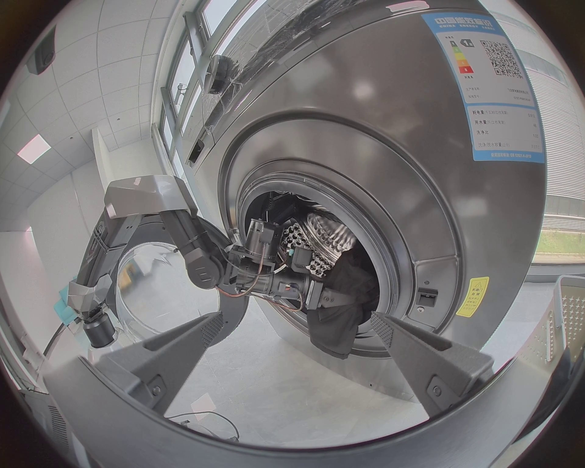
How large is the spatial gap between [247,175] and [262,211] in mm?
116

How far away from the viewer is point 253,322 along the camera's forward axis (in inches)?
29.94

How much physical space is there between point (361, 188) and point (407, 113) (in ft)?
0.241

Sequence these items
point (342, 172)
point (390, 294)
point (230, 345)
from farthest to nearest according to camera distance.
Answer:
point (230, 345) > point (390, 294) > point (342, 172)

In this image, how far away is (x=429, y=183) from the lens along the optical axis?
3.56 inches

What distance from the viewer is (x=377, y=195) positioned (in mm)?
128

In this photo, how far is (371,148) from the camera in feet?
0.354

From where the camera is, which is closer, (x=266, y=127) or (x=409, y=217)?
(x=409, y=217)

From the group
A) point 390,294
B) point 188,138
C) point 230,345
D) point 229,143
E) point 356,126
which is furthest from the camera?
point 230,345

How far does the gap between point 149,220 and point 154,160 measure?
399.8 centimetres

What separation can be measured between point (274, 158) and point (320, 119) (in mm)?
80

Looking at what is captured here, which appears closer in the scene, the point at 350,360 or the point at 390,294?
the point at 390,294

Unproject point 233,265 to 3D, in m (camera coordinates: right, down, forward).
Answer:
(-0.086, 0.047, 0.220)

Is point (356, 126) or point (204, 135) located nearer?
point (356, 126)

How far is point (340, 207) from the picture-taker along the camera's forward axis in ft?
0.507

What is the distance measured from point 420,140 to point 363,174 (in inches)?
2.15

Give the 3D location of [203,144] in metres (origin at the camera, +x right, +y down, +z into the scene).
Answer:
(-0.177, -0.175, 0.262)

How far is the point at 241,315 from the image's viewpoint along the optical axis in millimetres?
419

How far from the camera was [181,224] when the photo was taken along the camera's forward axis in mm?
191

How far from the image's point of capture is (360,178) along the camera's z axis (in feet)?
0.430

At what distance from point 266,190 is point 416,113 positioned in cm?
18.9

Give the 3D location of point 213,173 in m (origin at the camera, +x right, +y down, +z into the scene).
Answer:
(-0.164, -0.125, 0.294)

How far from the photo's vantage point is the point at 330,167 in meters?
0.145
